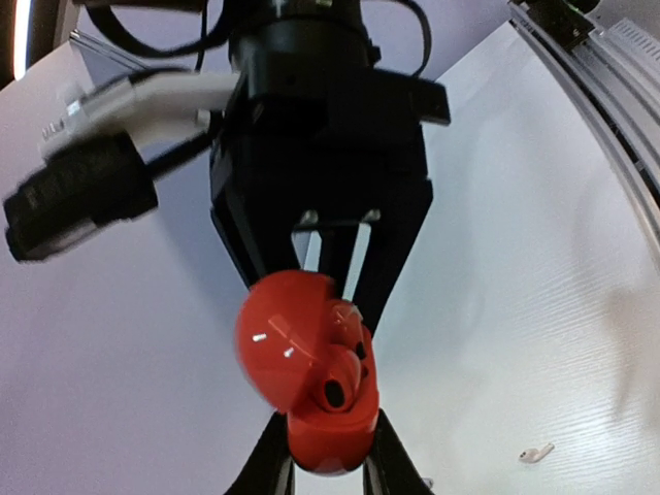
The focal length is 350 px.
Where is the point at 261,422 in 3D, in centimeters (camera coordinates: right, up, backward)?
(-13.5, -37.1, -65.6)

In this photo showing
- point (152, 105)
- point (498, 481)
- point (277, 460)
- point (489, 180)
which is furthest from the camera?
point (489, 180)

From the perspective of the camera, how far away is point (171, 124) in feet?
0.331

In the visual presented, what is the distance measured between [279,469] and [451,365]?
0.365m

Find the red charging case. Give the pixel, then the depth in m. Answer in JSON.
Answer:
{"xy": [299, 351], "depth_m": 0.069}

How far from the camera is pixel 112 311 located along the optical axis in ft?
1.899

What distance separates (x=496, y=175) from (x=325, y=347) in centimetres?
47.0

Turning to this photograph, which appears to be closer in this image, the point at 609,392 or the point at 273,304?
the point at 273,304

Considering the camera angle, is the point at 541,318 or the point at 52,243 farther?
the point at 541,318

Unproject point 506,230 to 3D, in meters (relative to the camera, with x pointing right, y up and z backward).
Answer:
(0.226, 0.016, -0.403)

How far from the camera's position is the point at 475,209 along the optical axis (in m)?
0.466

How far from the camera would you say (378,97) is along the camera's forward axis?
3.47 inches

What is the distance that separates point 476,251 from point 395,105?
39.0cm

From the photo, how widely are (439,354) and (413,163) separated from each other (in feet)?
1.177

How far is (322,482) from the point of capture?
1.489 ft

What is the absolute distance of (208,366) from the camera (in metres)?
0.649

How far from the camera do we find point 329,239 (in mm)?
155

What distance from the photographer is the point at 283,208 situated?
0.097 meters

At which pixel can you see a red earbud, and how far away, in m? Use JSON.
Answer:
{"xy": [340, 384], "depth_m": 0.072}
